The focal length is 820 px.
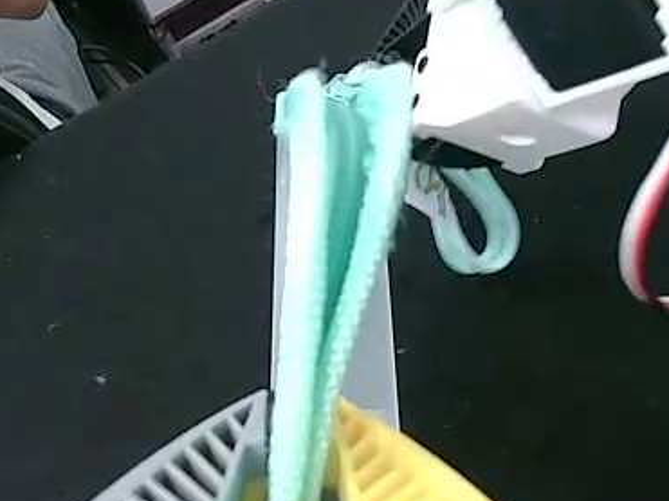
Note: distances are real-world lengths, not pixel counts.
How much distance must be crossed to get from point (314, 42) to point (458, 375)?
24.8 centimetres

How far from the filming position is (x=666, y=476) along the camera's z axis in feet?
0.935

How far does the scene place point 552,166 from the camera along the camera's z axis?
1.277 ft

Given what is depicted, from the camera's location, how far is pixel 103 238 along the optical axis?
0.430 m

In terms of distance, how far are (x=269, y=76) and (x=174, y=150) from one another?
2.85 inches

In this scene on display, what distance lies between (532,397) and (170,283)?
18.2cm

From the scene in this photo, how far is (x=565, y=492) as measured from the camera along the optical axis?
0.289m

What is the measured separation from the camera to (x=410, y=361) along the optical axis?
339mm

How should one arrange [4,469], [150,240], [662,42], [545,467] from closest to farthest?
[662,42] → [545,467] → [4,469] → [150,240]

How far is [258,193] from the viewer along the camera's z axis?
42.4 centimetres

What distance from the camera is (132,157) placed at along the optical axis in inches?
18.35

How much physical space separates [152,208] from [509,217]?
0.199 m

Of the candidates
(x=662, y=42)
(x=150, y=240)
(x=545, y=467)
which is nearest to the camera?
(x=662, y=42)

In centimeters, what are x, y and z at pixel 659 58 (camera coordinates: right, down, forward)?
(7.6, -4.5, 19.5)

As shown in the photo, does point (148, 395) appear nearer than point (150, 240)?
Yes

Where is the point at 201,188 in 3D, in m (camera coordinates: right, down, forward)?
(-0.071, -0.033, 0.437)

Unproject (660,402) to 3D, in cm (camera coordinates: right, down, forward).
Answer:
(12.0, 5.6, 30.3)

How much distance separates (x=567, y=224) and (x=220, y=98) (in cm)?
21.9

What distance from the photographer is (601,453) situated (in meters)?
0.295

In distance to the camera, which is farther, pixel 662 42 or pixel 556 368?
pixel 556 368

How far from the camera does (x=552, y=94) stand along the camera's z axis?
8.42 inches

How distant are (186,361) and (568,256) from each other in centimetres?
17.4
